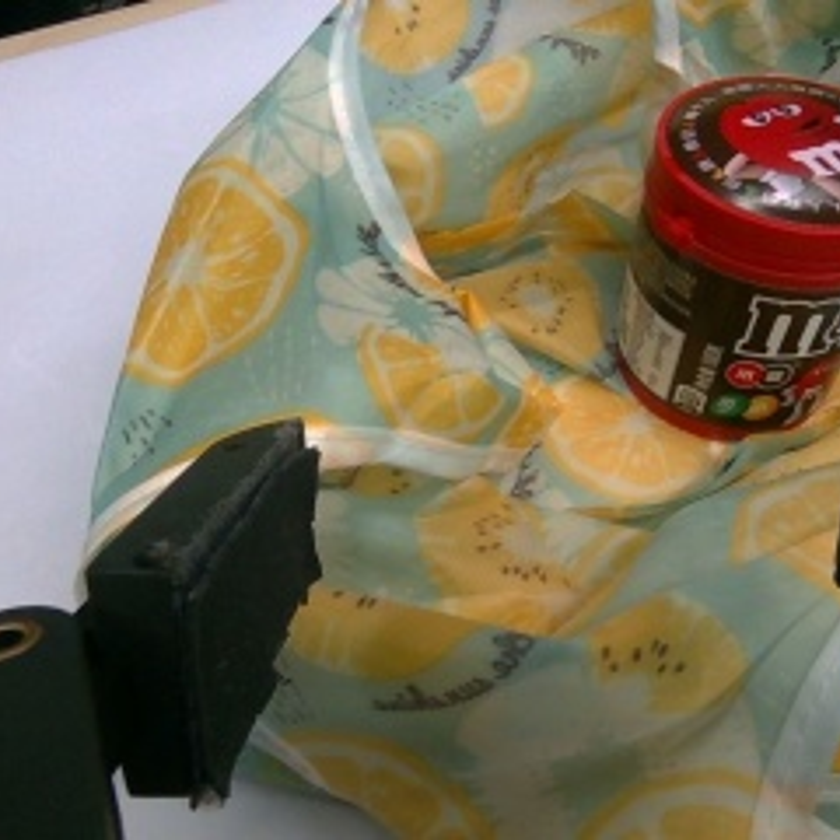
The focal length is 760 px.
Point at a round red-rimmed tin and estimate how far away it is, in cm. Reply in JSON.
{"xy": [792, 183], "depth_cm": 16.3}
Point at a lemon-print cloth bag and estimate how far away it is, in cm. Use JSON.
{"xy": [575, 631], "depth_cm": 11.0}
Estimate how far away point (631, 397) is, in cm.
22.0
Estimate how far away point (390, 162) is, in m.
0.187
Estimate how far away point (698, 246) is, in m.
0.170
